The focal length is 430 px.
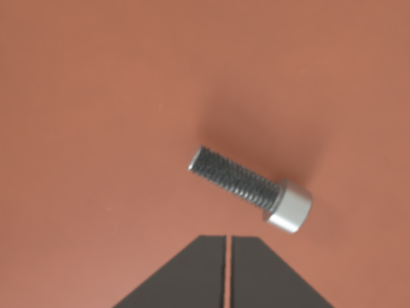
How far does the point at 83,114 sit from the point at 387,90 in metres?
0.15

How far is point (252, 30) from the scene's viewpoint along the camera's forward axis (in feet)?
0.66

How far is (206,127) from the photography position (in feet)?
0.72

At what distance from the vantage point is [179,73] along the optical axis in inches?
8.34

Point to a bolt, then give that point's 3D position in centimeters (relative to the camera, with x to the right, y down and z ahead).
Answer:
(274,199), at (3.4, 2.2, 21.1)

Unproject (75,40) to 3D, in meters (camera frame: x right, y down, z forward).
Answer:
(-0.061, -0.054, 0.210)

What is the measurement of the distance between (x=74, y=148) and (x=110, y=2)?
7.6 cm

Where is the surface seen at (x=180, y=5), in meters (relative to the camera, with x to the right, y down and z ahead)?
(-0.011, -0.068, 0.201)

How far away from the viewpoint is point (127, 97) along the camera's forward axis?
0.22m

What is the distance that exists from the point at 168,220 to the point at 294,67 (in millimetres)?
107

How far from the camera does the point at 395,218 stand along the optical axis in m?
0.23

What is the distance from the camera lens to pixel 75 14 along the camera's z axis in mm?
206

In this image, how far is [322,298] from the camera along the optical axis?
0.256 ft

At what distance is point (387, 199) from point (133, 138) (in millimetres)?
139

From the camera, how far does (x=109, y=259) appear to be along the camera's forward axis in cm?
25.4
